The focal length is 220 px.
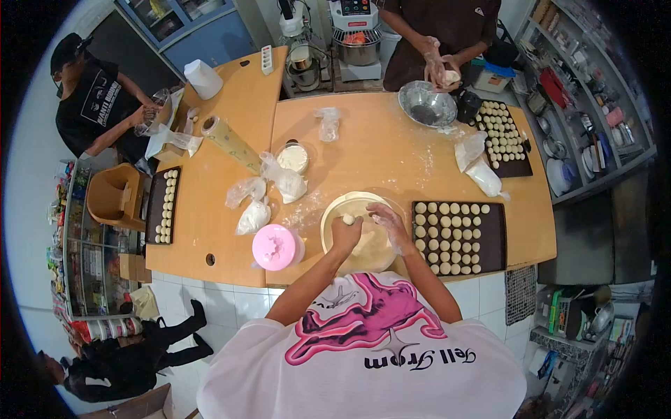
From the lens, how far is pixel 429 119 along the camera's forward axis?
0.70 m

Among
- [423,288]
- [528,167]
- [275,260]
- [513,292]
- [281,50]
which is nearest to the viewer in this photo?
[423,288]

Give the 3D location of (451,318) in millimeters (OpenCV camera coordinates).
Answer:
(233, 218, 349)

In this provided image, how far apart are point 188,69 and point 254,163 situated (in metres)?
0.73

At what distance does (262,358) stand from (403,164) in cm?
66.5

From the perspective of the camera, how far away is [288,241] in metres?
0.53

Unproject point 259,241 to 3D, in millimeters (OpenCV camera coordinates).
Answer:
(-197, 79, 527)

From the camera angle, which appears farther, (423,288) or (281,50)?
(281,50)

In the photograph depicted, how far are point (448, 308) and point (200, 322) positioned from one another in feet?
5.60

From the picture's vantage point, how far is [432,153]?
0.68 m

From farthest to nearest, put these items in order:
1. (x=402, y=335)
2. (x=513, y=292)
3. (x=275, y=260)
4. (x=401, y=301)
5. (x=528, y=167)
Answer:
(x=513, y=292) → (x=528, y=167) → (x=275, y=260) → (x=401, y=301) → (x=402, y=335)

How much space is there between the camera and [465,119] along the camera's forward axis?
26.37 inches

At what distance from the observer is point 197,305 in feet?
4.45

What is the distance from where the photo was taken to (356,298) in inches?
12.98

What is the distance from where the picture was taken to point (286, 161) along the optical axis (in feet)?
2.32

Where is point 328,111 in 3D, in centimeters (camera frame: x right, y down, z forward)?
(-2.6, -34.9, 69.7)

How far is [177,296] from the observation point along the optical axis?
4.548 ft

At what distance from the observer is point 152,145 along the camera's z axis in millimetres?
666

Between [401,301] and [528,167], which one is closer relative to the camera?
[401,301]

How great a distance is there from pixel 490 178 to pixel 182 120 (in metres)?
1.41

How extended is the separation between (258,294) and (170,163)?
3.455 ft

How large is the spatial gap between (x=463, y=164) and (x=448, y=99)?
10.00 inches

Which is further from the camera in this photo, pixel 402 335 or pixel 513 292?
pixel 513 292
